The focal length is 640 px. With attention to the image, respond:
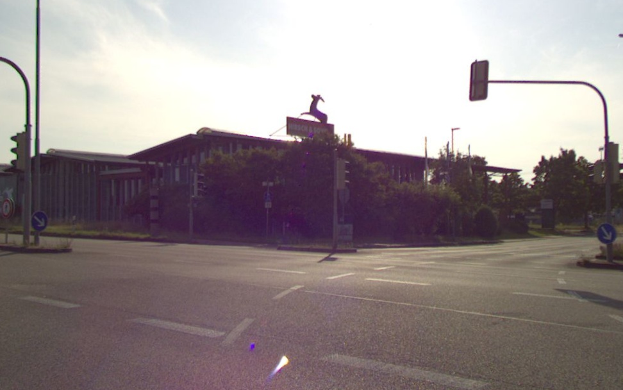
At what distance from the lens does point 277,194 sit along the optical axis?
4021cm

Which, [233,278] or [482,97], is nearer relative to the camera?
[233,278]

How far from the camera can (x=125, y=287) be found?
10796 mm

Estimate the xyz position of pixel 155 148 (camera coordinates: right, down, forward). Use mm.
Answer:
(-14247, -4093, 57700)

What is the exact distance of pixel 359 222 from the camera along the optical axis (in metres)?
42.2

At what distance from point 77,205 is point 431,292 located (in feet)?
218

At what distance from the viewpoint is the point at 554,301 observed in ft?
32.0

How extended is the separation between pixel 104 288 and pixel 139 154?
165ft

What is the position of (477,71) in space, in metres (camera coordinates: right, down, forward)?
(5.53, -4.00, 21.48)

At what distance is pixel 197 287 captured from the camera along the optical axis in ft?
34.9

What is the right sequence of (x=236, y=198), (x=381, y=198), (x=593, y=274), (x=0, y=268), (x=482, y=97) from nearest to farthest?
(x=0, y=268), (x=593, y=274), (x=482, y=97), (x=236, y=198), (x=381, y=198)

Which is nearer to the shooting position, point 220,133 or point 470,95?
point 470,95

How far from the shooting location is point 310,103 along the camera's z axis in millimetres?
51962

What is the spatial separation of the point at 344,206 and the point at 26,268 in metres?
25.0

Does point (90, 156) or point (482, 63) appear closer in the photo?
point (482, 63)

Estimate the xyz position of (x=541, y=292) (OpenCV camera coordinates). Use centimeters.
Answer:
(382, 158, 1082)

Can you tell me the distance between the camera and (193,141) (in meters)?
56.2

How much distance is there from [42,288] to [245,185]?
88.5 ft

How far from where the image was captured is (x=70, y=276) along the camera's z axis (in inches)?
491

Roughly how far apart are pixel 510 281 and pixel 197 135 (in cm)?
4553

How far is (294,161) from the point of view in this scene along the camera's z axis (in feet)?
124

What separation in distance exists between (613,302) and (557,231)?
246ft

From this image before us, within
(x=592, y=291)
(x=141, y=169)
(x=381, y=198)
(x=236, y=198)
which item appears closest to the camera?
(x=592, y=291)
